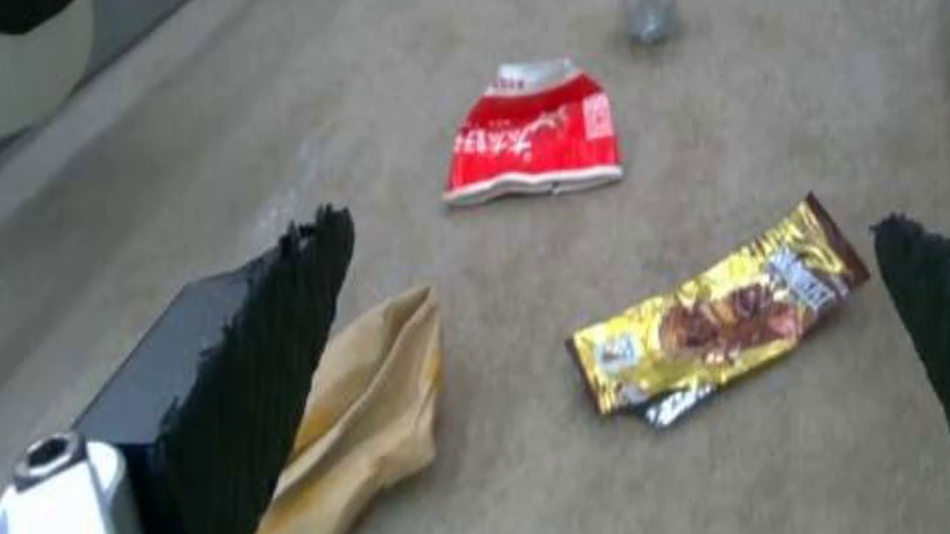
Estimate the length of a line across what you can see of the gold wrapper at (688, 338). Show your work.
Actual size ≈ 19.7 cm
Edges: (592, 395), (850, 244)
Size in the image = sqrt((850 - 592)^2 + (395 - 244)^2) = 299 px
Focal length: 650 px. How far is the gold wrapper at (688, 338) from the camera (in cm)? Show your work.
Distance = focal length * actual size / size in the image = 650 * 19.7 / 299 = 42.8 cm
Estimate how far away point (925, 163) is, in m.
0.530
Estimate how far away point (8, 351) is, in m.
0.603
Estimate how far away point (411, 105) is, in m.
0.742
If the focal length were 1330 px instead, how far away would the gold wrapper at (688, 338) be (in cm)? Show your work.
Distance = focal length * actual size / size in the image = 1330 * 19.7 / 299 = 87.6 cm
